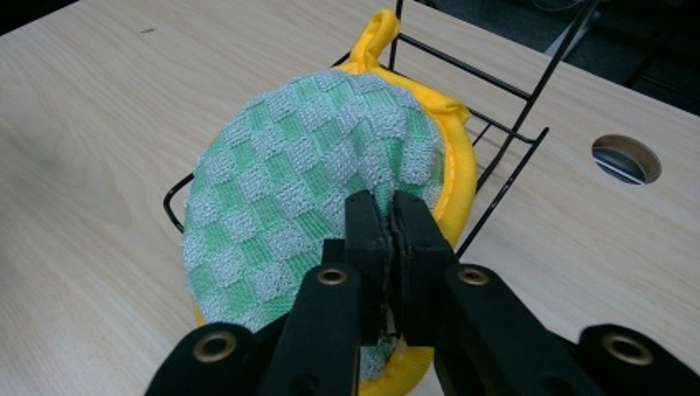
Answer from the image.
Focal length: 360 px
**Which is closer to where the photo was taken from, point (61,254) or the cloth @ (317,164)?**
The cloth @ (317,164) is the nearer one.

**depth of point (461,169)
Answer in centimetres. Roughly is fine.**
It's roughly 13 cm from the lens.

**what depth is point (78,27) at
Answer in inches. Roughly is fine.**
Roughly 15 in from the viewpoint.

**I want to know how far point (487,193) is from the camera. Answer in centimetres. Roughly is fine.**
That's 26 cm.

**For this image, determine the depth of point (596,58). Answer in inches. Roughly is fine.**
Roughly 53 in from the viewpoint.

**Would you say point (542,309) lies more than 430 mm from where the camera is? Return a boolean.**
false

